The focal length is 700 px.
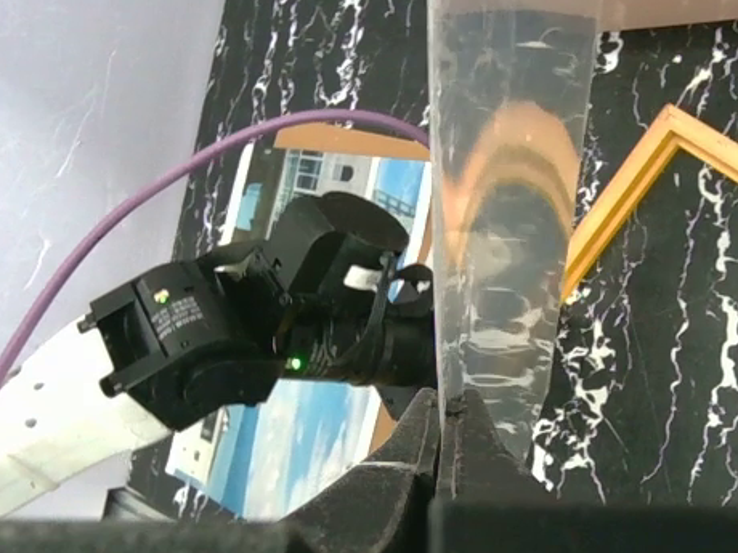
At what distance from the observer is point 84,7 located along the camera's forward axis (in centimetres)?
85.5

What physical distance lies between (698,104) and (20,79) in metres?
0.692

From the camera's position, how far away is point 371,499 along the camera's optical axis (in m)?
0.084

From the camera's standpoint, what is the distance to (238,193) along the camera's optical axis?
85.5cm

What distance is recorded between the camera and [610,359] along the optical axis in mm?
500

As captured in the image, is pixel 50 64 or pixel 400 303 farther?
pixel 50 64

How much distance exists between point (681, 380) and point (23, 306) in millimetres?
705

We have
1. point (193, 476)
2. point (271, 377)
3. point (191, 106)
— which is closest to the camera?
point (271, 377)

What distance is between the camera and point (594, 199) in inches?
21.03

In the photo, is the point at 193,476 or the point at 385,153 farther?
the point at 193,476

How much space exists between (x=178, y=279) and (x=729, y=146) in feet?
1.222

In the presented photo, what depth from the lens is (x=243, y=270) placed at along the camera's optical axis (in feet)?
1.377

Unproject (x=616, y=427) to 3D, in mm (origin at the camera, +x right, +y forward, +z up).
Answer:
(182, 486, -111)

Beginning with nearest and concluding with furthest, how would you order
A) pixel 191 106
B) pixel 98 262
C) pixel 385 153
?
pixel 385 153 → pixel 98 262 → pixel 191 106

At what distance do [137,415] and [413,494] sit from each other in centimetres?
32.4

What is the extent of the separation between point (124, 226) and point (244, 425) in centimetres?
30.1

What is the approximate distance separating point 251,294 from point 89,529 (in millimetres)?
379

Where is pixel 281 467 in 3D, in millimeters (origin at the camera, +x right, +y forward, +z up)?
(-87, 720, -195)

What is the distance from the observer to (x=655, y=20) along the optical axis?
500 mm

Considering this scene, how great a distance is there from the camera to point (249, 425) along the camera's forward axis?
765 millimetres

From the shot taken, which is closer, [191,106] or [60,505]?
[60,505]

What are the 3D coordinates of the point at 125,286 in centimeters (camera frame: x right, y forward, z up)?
(-12.9, 40.2, -0.6)

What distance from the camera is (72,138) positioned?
2.807 feet
